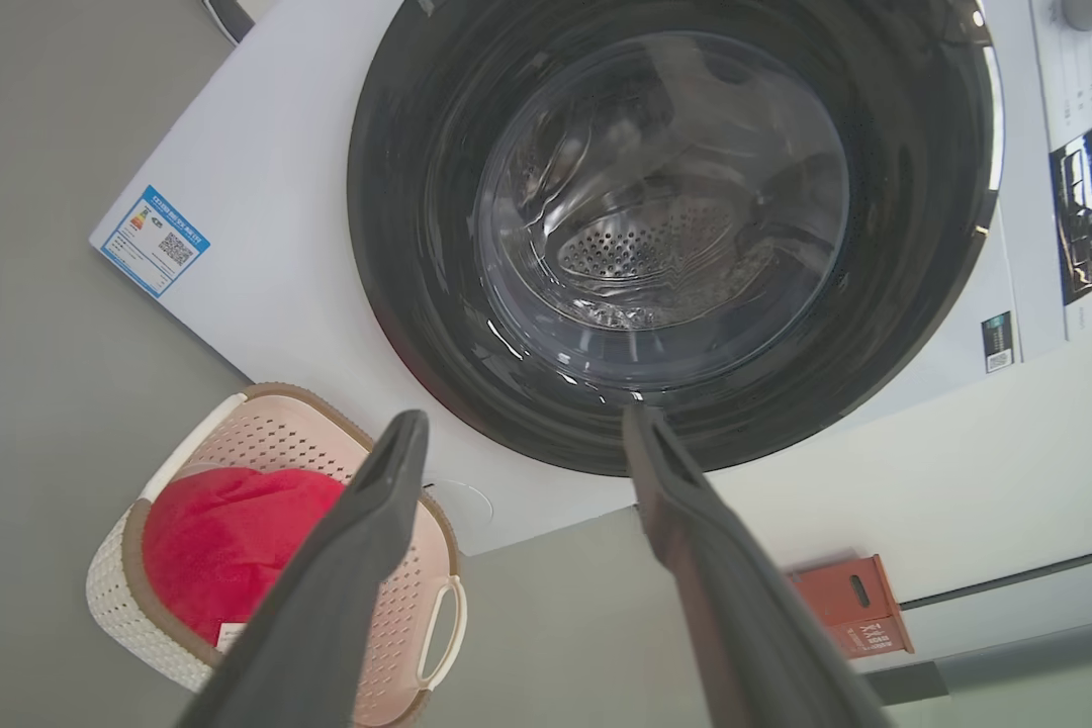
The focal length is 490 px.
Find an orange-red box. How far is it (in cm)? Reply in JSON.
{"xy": [847, 606], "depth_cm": 144.2}
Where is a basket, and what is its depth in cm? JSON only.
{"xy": [115, 597], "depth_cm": 31.0}
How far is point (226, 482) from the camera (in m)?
0.460
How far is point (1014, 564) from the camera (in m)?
1.430
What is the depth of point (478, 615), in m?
0.739
